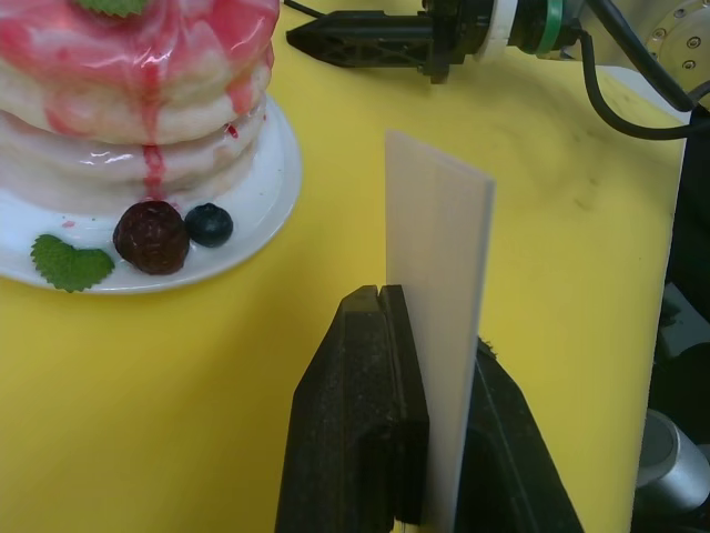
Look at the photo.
Input: Can you see whether point (507, 128) or point (402, 471) is farther from the camera?
Output: point (507, 128)
Input: How far are point (507, 128) and point (515, 113) from each other?
Output: 2 centimetres
Input: Could you estimate how far point (195, 263) is from the camera?
Output: 12 centimetres
